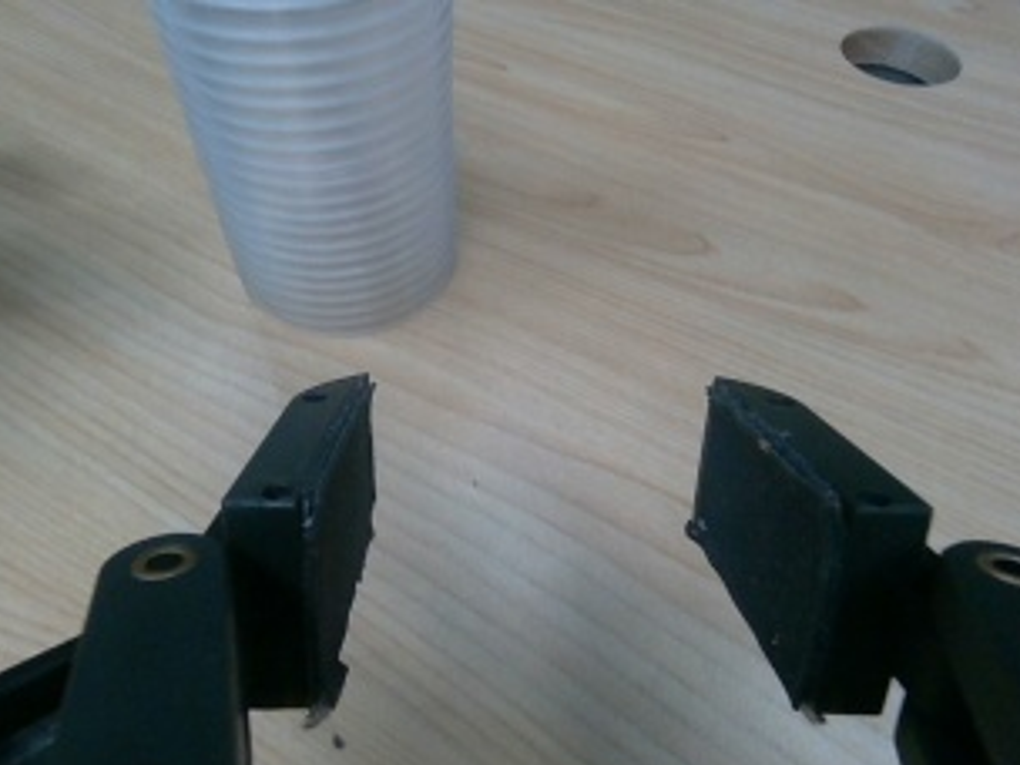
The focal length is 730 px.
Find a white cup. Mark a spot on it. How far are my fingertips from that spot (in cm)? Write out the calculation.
Where the fingertips would meet: at (522, 444), depth ≈ 11.2 cm
White cup: at (310, 75), depth ≈ 15.6 cm
Forward = object depth − fingertip depth = 15.6 − 11.2 = 4.4 cm
Right of the fingertips ≈ -4.2 cm
Down from the fingertips ≈ -7.7 cm
Distance = √(forward² + right² + down²) = √(4.4² + (-4.2)² + (-7.7)²) = 9.8 cm
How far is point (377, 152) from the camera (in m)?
0.177
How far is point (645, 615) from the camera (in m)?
0.168
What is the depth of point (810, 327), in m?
0.222
